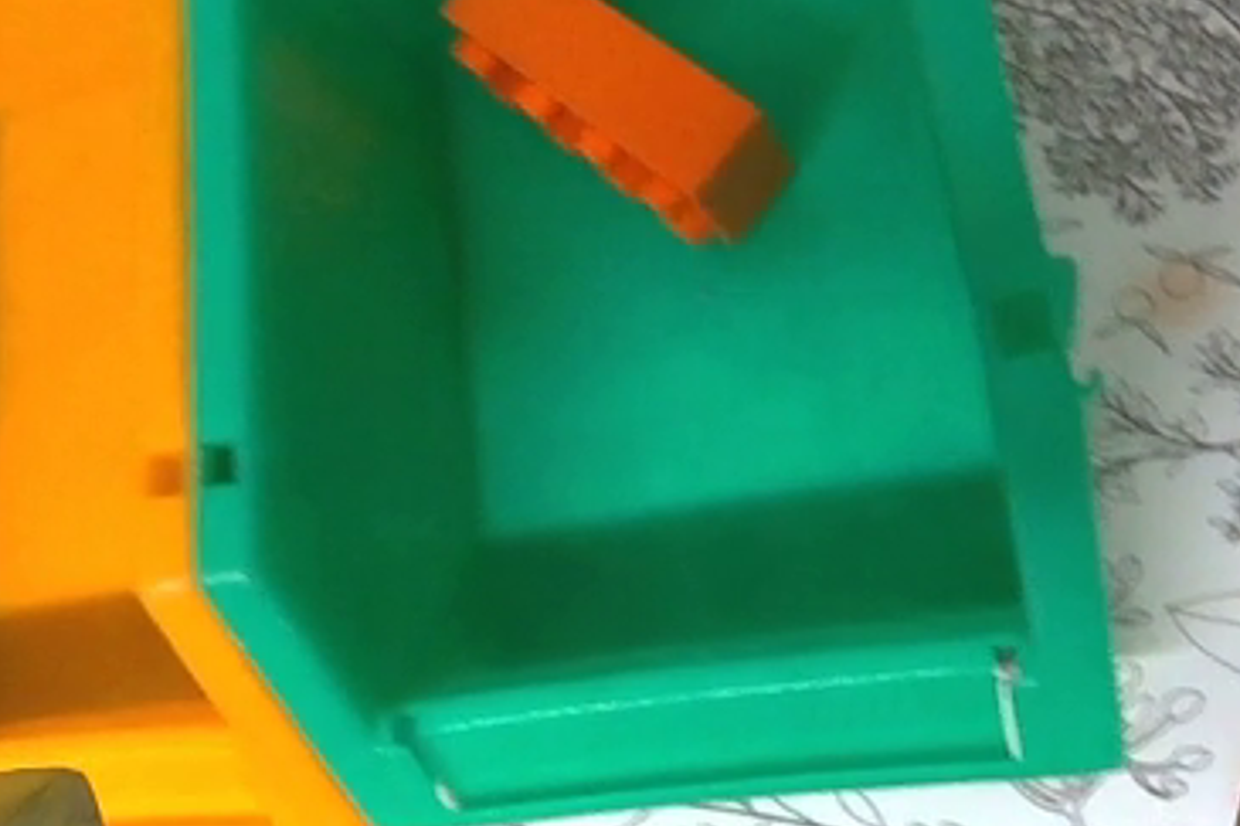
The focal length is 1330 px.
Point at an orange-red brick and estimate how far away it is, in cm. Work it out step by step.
Location: (613, 93)
Opposite edges: (571, 150), (658, 37)
Apparent size = √((658 − 571)² + (150 − 37)²) = 143 px
Actual size ≈ 2.5 cm
Depth = focal length × actual size / apparent size = 1330 × 2.5 / 143 = 23.3 cm
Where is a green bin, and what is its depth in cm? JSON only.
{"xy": [684, 525], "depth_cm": 24.4}
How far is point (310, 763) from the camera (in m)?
0.209
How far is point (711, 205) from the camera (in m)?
0.231
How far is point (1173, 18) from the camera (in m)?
0.240
